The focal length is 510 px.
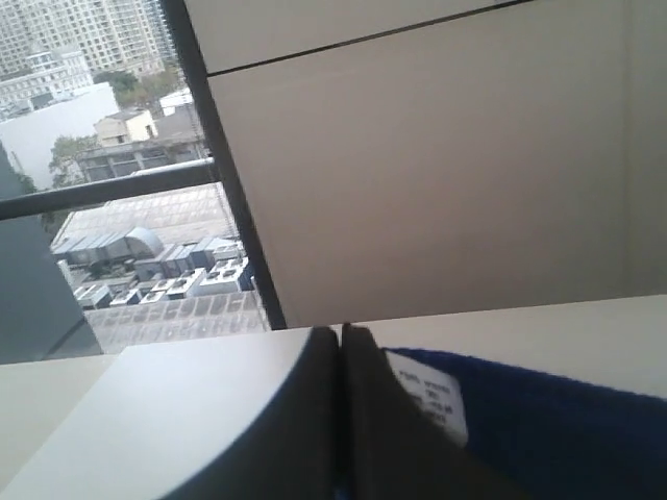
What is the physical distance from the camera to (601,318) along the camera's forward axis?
662 millimetres

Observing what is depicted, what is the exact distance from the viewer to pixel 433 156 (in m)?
0.988

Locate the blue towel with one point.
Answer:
(563, 427)

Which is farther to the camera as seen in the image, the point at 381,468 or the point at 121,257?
the point at 121,257

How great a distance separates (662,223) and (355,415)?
3.521 feet

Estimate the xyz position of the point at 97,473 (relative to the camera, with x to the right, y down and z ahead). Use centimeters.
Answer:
(-27.4, 28.9, 60.8)

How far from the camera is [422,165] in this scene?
99.9cm

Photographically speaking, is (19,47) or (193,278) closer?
(19,47)

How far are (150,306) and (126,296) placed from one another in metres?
0.084

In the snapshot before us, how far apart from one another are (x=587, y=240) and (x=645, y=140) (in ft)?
0.690

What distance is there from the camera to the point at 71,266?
164.6 centimetres

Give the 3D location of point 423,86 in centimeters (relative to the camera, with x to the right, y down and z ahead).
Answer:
(16.8, -25.5, 93.8)

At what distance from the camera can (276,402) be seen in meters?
0.083

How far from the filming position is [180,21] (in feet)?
3.183

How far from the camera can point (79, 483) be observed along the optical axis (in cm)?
59.8

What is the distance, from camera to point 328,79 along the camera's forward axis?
3.156 ft

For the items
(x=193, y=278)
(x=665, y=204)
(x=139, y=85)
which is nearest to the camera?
(x=665, y=204)

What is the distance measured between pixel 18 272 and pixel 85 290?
24.9 cm
